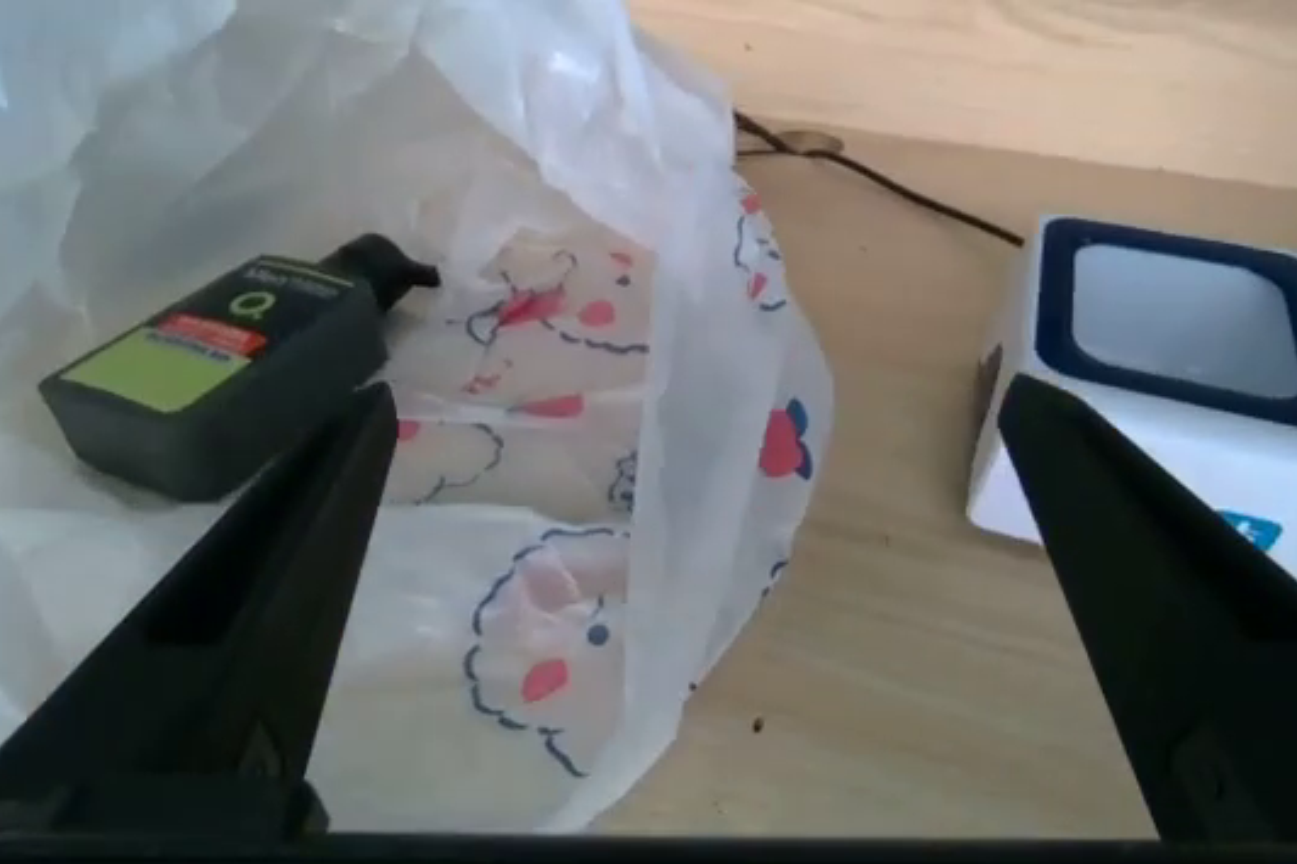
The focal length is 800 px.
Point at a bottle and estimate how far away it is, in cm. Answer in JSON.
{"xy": [220, 380], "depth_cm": 26.4}
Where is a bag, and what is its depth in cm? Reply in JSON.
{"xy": [139, 142], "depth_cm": 25.7}
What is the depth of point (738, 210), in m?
0.266
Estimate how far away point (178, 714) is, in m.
0.068
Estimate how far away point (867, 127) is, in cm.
52.5
